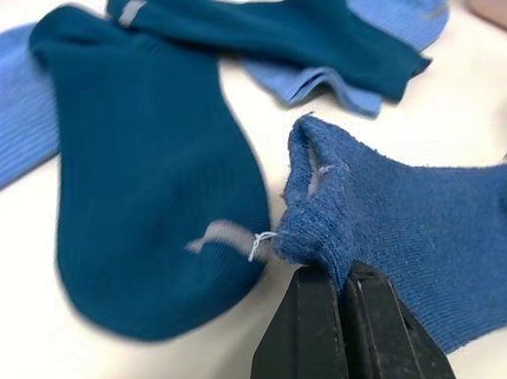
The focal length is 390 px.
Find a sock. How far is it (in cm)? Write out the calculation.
Location: (164, 199)
Edges: (62, 179), (252, 155)
Apparent size = √((252 − 62)² + (179 − 155)²) = 192 px
True size ≈ 7.7 cm
Distance = focal length × true size / apparent size = 390 × 7.7 / 192 = 15.6 cm
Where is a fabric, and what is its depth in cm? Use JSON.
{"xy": [21, 125], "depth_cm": 16.3}
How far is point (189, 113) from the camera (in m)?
0.187
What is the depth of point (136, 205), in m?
0.142
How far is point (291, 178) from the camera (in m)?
0.116
